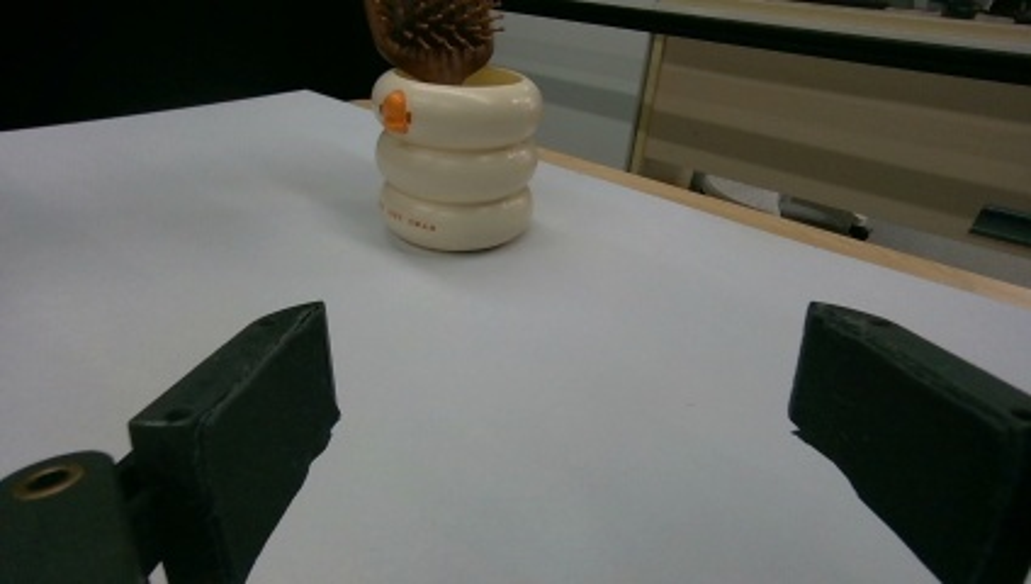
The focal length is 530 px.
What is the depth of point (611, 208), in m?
0.415
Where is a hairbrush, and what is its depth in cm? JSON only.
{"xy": [431, 32], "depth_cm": 30.6}
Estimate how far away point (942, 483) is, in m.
0.068
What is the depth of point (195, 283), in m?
0.283
